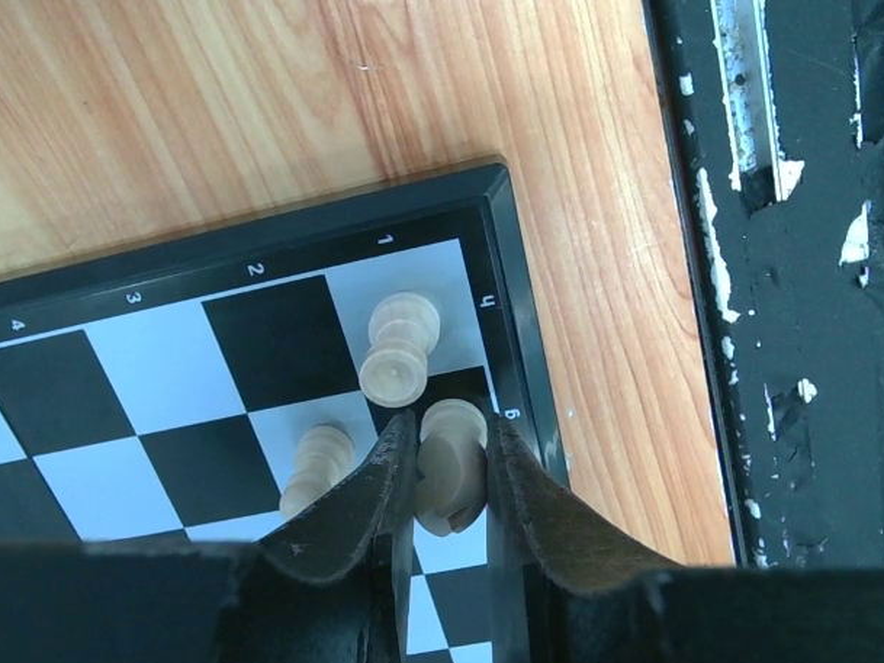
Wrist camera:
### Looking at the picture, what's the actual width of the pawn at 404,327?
1.1 centimeters.

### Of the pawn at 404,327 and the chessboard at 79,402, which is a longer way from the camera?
The chessboard.

